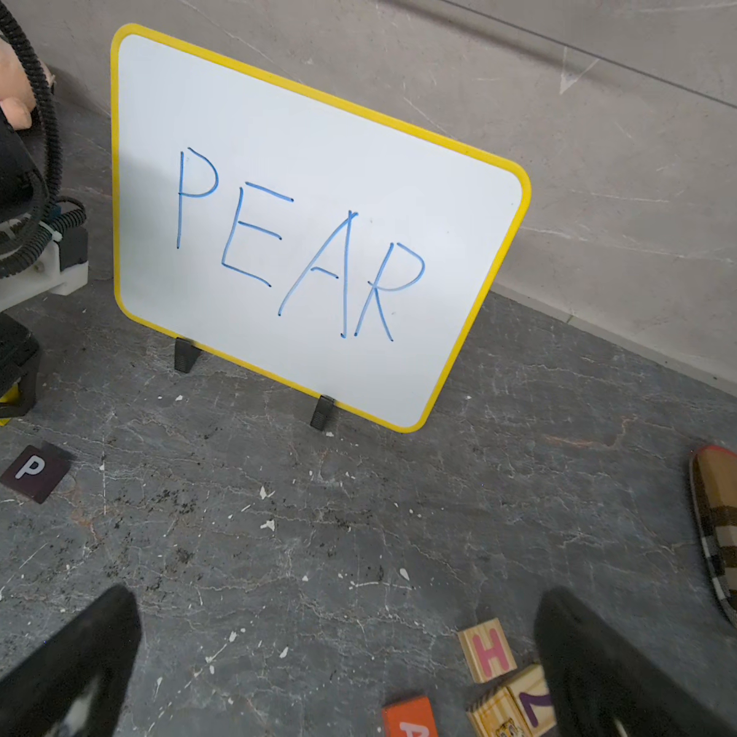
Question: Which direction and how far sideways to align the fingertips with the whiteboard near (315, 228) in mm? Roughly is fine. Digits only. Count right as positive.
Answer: -25

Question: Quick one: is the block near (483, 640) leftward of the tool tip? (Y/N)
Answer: N

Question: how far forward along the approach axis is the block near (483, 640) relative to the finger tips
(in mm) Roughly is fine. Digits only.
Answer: 121

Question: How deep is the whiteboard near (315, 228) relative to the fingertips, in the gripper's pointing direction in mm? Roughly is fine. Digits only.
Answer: 253

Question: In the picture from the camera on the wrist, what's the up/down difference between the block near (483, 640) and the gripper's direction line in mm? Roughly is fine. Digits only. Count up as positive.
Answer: -206

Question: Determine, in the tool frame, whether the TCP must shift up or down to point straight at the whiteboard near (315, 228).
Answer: up

